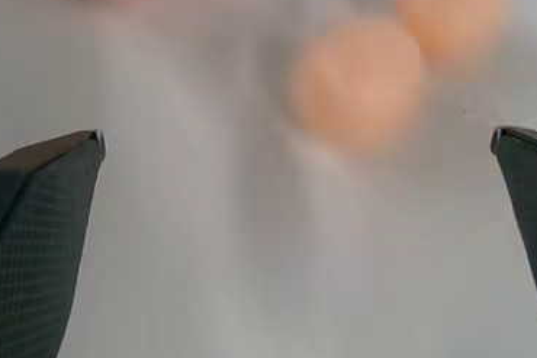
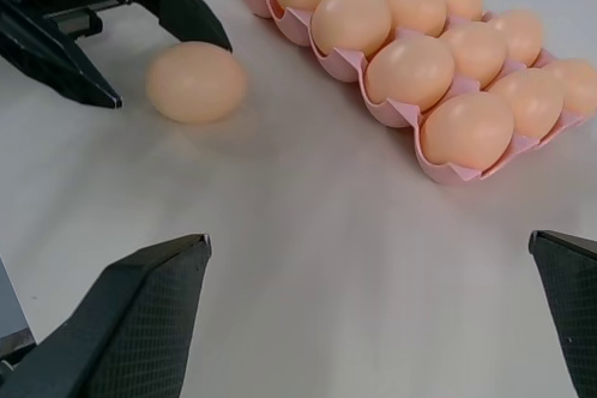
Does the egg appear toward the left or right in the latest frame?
Left.

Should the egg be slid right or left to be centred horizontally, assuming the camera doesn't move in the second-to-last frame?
Left.

